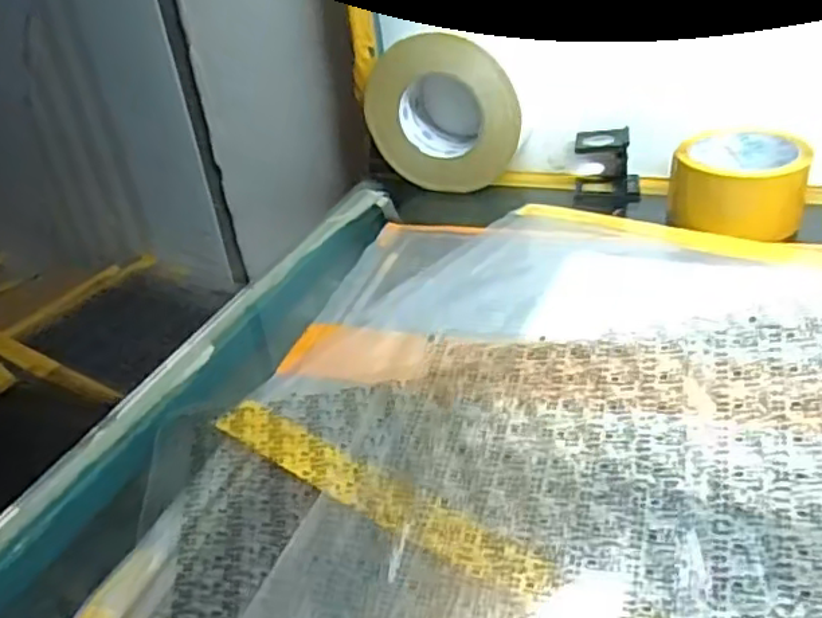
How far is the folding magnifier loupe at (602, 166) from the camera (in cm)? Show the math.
Opposite edges: (607, 129), (607, 213)
Actual size ≈ 7.3 cm
Size in the image = 213 - 129 = 84 px
Focal length ≈ 750 px
Depth = focal length × actual size / size in the image = 750 × 7.3 / 84 = 65.2 cm
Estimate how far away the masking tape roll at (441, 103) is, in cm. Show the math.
Opposite edges: (441, 31), (441, 192)
Actual size ≈ 14.4 cm
Size in the image = 192 - 31 = 161 px
Depth = focal length × actual size / size in the image = 750 × 14.4 / 161 = 67.1 cm
